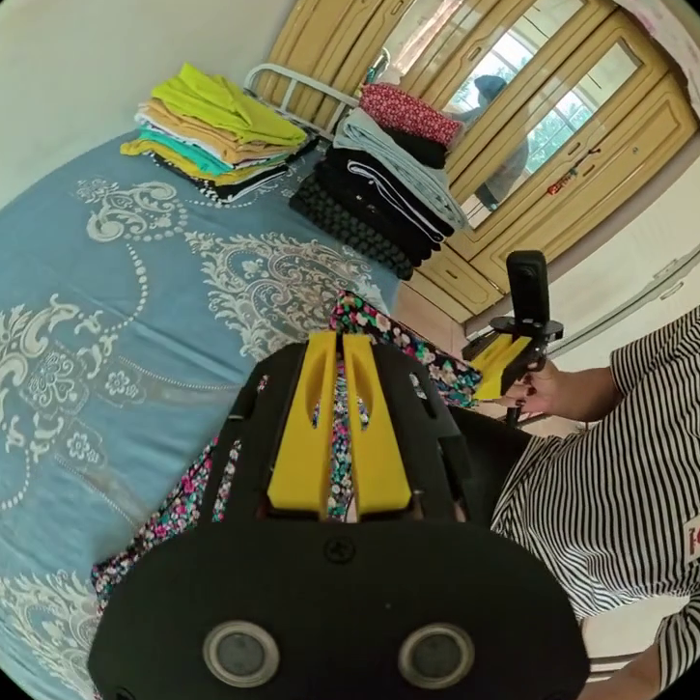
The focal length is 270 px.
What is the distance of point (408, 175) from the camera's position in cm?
77.6

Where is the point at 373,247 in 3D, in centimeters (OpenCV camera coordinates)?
(9.0, -38.6, 97.9)

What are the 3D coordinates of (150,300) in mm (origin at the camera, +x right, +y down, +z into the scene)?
(-487, -119, 547)

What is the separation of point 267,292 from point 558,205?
217.0cm

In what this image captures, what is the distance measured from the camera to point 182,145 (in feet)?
2.12

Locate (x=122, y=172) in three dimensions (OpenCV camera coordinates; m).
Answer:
(-0.802, -0.628, 0.617)

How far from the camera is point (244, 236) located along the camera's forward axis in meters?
0.77

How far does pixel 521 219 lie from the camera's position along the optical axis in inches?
66.11

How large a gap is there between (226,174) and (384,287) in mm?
687

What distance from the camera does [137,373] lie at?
474mm

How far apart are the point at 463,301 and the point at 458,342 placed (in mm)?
381

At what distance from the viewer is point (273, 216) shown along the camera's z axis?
873mm

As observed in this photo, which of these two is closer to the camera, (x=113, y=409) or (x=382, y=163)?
(x=113, y=409)

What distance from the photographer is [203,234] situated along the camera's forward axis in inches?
27.56

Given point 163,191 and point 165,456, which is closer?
point 165,456

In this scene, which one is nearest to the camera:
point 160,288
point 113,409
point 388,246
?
point 113,409

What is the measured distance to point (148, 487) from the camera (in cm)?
39.7

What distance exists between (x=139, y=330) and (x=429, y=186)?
96.0 cm

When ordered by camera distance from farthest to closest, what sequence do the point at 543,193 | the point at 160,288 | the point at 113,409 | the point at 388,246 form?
the point at 543,193, the point at 388,246, the point at 160,288, the point at 113,409

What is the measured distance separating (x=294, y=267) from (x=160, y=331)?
443 millimetres

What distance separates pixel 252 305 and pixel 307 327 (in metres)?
0.16

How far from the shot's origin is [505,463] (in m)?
0.65
